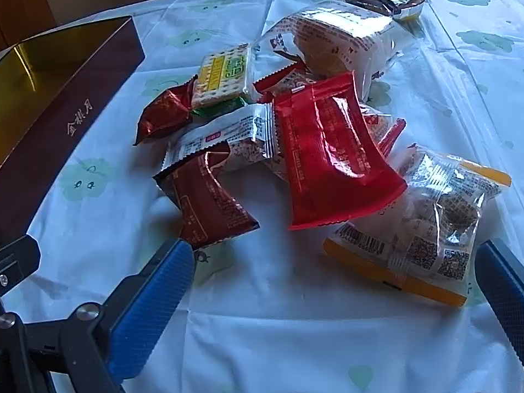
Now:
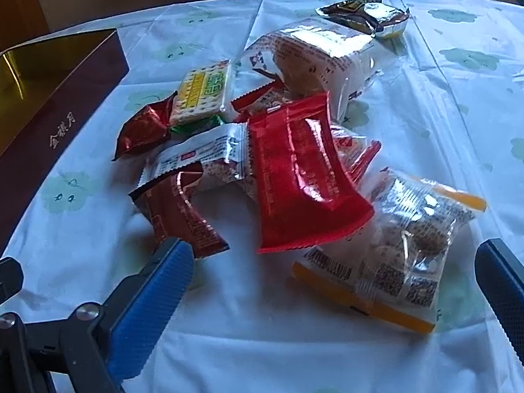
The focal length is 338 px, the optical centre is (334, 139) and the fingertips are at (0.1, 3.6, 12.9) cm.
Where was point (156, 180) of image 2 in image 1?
[182, 161]
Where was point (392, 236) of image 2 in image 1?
[424, 209]
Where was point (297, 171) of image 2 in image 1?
[327, 148]
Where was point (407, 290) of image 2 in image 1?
[440, 263]
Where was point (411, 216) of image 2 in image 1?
[442, 189]
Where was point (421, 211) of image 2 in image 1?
[451, 185]
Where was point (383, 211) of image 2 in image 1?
[414, 185]
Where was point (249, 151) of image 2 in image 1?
[276, 130]
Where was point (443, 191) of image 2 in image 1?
[470, 166]
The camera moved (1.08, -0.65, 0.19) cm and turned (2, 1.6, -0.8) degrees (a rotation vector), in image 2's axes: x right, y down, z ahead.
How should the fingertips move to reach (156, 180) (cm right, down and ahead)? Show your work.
In image 1: (182, 161)
Lens distortion: too large to triangulate
Depth ≈ 18.3 cm
Right of the camera ≈ -10.8 cm
Down from the camera ≈ 2.4 cm
From the fingertips = (right, down, depth) − fingertips = (-10.8, 2.4, 18.3) − (0.1, 3.6, 12.9) = (-10.9, -1.2, 5.4) cm
Between the fingers? no
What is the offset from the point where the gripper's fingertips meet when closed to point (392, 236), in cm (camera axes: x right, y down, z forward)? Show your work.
In image 1: (424, 209)
Lens distortion: small
Corrected for the turn = (424, 209) rotated by (-2, -1.6, 0.8) degrees = (414, 222)
Shift in x = 414 − 392 = 22 px
Pixels from centre = 414 − 334 = 80 px
Depth = (focal length × move right − pixels from centre × move ahead) / shift = (338 × 1.08 − 80 × 0.19) / 22 = (365.04 − 15.2) / 22 = 349.84 / 22 = 15.9 cm
Right of the camera ≈ 2.8 cm
Down from the camera ≈ 4.8 cm
From the fingertips = (right, down, depth) − fingertips = (2.8, 4.8, 15.9) − (0.1, 3.6, 12.9) = (2.7, 1.2, 3.0) cm
Between the fingers? no
